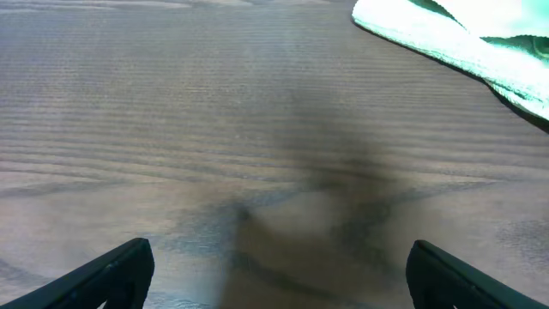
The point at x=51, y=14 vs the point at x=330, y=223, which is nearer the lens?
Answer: The point at x=330, y=223
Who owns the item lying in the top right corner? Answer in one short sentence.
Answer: The photo doesn't show who owns it.
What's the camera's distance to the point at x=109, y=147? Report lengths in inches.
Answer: 8.2 inches
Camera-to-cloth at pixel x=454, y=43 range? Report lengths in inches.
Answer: 8.9 inches
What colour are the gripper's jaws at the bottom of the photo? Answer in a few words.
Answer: Black.
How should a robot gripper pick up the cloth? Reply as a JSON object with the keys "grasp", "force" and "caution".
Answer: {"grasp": "pinch a folded edge between the jaws", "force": "gentle but firm enough to stop it slipping", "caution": "avoid pressing the jaws hard into the surface underneath"}
